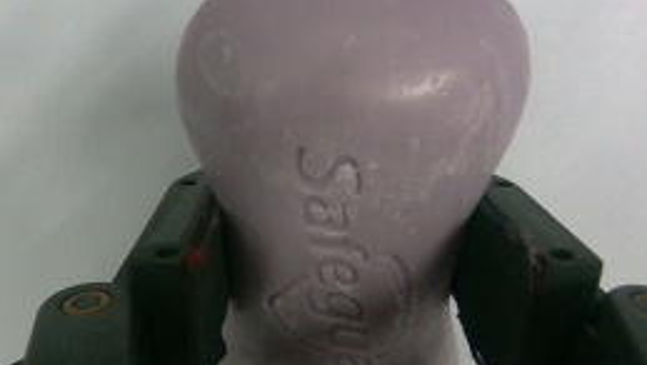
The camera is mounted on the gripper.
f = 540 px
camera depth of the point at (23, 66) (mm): 139
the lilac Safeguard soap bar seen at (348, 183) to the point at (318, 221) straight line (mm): 7
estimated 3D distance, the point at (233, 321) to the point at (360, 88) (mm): 48
